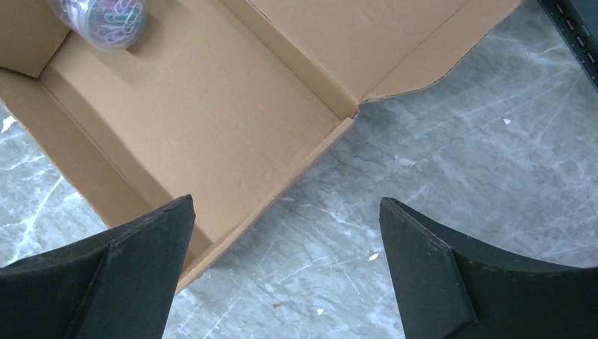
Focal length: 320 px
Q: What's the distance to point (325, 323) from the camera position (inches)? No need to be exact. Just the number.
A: 11
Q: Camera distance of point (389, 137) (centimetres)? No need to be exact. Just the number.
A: 27
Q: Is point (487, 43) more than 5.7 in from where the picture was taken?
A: yes
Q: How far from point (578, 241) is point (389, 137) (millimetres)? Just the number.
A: 168
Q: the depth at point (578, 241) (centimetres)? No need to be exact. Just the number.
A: 25
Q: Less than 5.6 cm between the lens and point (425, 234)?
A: no
